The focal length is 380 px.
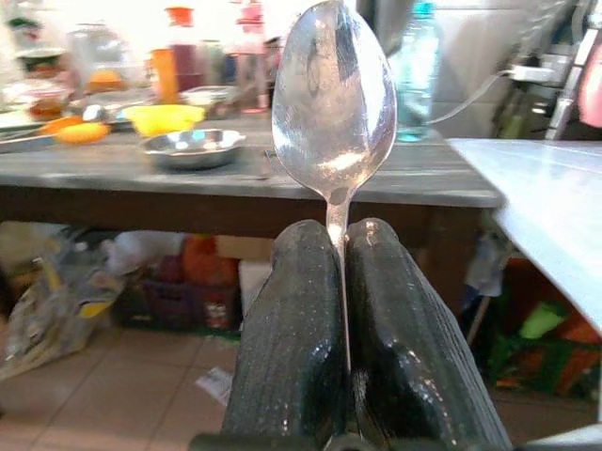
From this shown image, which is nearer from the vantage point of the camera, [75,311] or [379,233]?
[379,233]

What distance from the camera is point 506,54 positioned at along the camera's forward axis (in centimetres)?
87.7

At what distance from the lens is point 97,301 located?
1075 mm

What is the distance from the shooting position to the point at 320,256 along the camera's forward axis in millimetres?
76

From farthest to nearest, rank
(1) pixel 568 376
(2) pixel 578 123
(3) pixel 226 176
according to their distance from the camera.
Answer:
(1) pixel 568 376 > (2) pixel 578 123 > (3) pixel 226 176

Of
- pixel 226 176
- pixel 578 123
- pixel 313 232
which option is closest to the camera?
pixel 313 232

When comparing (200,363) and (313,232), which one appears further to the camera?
(200,363)

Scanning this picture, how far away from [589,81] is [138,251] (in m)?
1.190

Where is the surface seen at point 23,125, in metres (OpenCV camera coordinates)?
(-0.546, -0.183, 0.745)

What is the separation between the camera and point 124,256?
46.15 inches

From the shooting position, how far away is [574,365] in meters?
0.884

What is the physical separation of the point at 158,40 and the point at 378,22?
2.119 ft

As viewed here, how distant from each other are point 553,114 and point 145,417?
1.138 meters

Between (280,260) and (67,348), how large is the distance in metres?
1.304

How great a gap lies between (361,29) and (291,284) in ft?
0.273

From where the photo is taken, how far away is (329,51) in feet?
0.365

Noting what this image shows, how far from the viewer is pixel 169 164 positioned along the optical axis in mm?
525

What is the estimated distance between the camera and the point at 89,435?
90.2cm

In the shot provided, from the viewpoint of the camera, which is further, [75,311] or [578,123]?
[75,311]

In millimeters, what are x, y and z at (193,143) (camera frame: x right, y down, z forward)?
(-175, -123, 618)

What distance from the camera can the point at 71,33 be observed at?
103.9 cm

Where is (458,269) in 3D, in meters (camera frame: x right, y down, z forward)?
(0.218, 0.070, 0.522)

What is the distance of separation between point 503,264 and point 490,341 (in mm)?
250
